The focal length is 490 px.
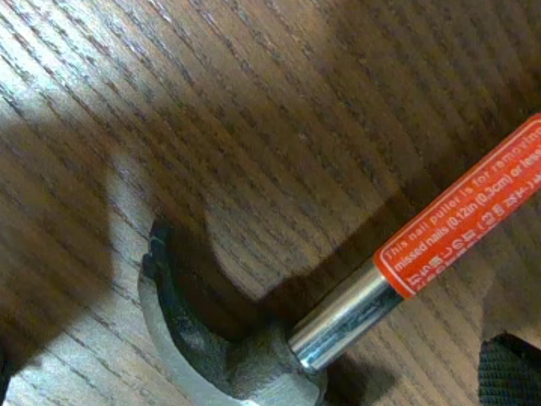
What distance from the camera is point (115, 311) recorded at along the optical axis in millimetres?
94

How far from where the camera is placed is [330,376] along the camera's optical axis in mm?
108

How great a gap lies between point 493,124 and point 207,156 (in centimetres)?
5.0

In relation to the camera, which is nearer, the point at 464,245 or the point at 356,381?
the point at 464,245

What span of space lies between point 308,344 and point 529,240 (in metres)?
0.048

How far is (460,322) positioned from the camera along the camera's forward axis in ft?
0.345

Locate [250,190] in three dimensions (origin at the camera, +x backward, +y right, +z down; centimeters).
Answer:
(-8.7, -0.4, -0.2)

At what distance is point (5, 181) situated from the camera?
8.1 centimetres

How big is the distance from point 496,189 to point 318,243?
0.031 metres

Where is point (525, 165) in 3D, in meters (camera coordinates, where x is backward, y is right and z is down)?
(-0.079, 0.040, -0.006)

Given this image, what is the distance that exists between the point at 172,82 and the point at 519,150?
56mm

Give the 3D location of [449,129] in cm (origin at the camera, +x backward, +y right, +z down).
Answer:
(-8.6, 3.1, -1.3)

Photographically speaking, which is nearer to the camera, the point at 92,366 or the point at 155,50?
the point at 155,50

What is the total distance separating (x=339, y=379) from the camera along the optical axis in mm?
108

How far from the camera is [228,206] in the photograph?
0.287 feet

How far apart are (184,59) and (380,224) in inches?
1.81

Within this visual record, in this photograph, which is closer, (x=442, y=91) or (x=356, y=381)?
(x=442, y=91)

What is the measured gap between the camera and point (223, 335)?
9.8 cm

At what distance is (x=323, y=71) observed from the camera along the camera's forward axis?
80mm

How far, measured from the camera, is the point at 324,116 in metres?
0.083
